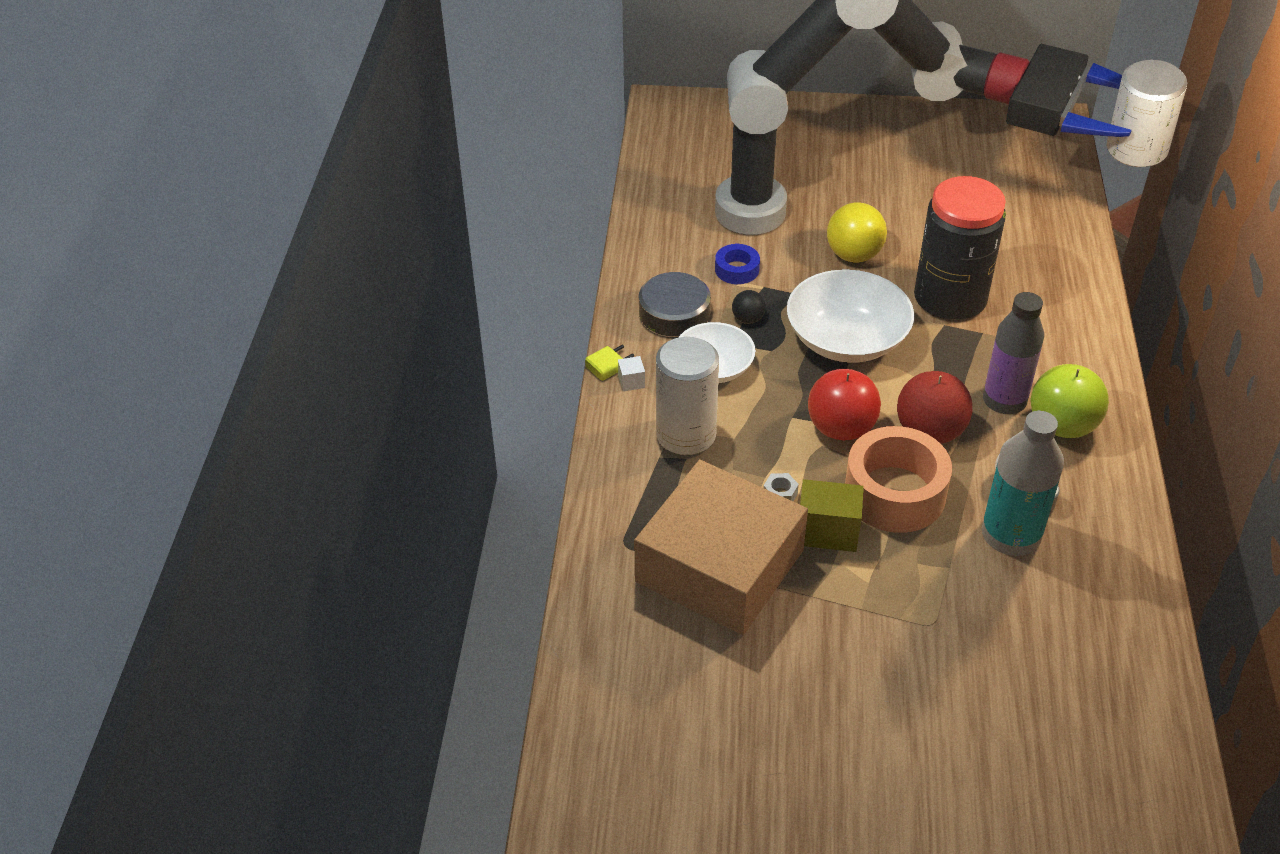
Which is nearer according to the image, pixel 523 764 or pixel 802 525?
pixel 523 764

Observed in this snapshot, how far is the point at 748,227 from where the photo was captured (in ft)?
6.094

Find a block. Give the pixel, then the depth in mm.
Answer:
[631,373], 1664 mm

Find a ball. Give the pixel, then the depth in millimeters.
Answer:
(748, 306), 1727 millimeters

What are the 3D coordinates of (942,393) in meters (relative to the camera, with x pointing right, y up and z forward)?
(0.321, 0.036, 1.571)

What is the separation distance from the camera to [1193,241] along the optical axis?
1.918 m

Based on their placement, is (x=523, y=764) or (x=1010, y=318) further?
(x=1010, y=318)

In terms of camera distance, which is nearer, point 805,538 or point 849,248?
point 805,538

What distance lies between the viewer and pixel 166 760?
3.957 feet

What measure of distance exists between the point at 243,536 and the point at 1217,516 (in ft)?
3.684

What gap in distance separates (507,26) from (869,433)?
8.485 ft

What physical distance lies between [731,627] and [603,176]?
6.941 feet

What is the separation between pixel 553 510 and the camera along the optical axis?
2.719 m

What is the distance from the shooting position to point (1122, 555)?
4.960ft

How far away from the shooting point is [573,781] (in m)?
1.339

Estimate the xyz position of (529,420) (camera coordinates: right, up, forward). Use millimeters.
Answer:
(-215, 13, 2877)

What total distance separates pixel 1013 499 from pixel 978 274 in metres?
0.349

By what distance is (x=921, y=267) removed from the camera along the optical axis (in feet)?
5.698

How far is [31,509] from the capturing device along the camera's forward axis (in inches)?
107.59
